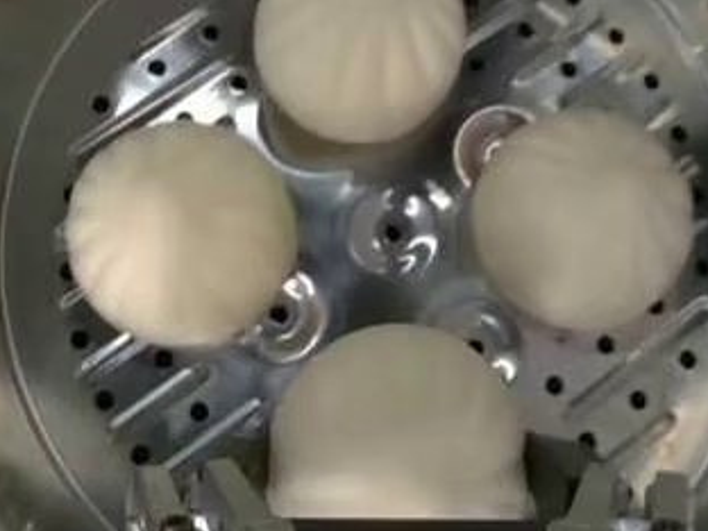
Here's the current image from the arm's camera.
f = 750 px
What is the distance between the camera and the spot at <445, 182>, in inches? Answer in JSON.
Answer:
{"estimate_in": 11.0}
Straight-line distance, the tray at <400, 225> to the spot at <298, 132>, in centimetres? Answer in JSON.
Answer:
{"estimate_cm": 5.2}
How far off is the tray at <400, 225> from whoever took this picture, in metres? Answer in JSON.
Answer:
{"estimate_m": 0.277}
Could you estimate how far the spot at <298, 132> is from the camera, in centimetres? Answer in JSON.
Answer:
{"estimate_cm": 27.9}
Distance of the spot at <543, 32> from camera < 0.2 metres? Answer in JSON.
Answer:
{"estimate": false}
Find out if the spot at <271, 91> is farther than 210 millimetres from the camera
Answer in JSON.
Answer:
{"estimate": true}
